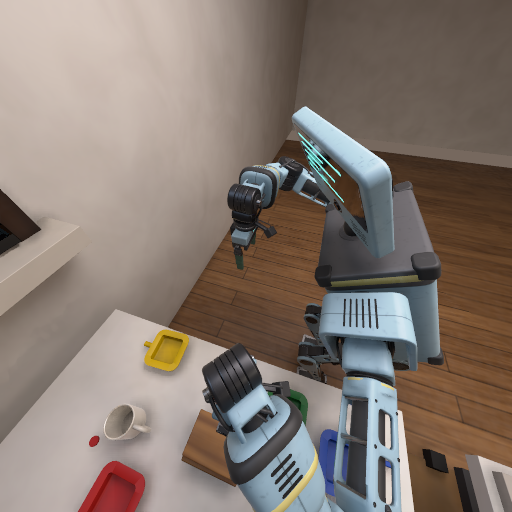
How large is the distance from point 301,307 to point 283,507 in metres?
1.500

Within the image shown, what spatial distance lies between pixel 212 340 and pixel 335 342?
1.182 metres

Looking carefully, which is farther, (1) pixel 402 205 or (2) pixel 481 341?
(2) pixel 481 341

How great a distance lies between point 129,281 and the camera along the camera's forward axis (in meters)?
1.085

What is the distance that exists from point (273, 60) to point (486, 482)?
3.543 meters

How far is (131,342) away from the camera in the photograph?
0.761 metres

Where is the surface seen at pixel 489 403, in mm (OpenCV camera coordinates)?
(1455, 919, 1263)

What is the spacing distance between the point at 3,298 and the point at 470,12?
5.623m

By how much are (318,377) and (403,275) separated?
1.043 meters

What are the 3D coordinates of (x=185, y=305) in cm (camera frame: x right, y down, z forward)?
(-58.6, 41.2, 168.6)

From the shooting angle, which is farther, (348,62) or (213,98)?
(348,62)

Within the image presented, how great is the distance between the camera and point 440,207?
8.725 ft

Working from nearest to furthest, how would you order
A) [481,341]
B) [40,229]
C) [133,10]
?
[40,229] < [133,10] < [481,341]

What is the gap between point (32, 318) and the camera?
2.312ft

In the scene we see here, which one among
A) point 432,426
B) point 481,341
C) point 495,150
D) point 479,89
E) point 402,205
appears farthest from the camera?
point 495,150

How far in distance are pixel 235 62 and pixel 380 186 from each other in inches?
77.02

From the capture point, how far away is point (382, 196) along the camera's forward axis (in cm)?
28.6

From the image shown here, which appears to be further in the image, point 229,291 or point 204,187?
point 229,291

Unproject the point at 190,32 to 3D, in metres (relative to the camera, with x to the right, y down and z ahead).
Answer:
(-0.347, -1.185, 1.075)

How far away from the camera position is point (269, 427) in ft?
0.867

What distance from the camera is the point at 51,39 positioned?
0.585 m

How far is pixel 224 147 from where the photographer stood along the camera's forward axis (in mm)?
1743

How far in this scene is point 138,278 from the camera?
3.750 feet
